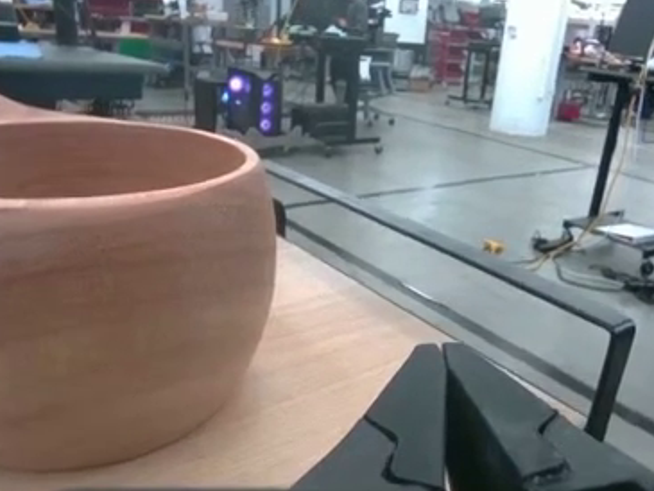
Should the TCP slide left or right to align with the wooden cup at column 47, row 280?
That's left.
